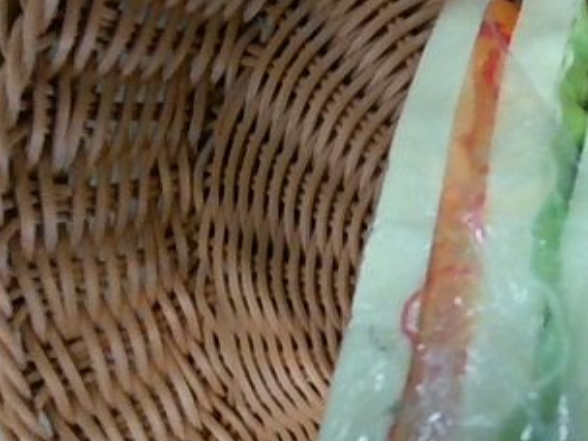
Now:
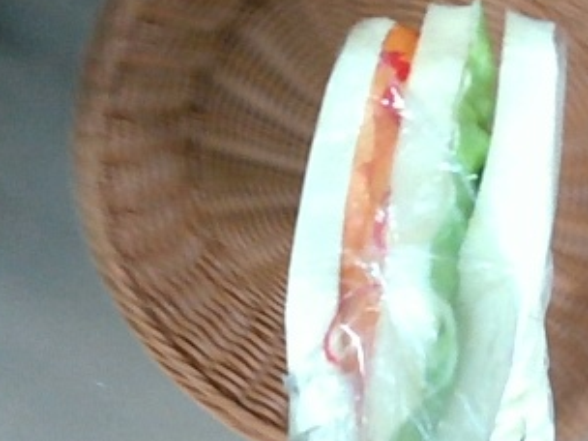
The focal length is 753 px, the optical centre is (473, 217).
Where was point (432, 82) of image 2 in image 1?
moved
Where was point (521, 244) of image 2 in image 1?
moved
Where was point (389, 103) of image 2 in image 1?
moved
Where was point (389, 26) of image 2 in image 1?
moved
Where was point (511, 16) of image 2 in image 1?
moved
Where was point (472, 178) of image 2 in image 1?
moved
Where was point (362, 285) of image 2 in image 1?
moved
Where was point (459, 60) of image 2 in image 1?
moved
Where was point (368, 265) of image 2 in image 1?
moved
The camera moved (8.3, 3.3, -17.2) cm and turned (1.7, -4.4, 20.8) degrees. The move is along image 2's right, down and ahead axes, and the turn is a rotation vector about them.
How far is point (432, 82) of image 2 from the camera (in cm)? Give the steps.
In image 1: it moved, so can't triangulate
Depth: about 15.2 cm
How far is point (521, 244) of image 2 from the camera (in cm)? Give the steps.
In image 1: it moved, so can't triangulate
Depth: about 13.7 cm
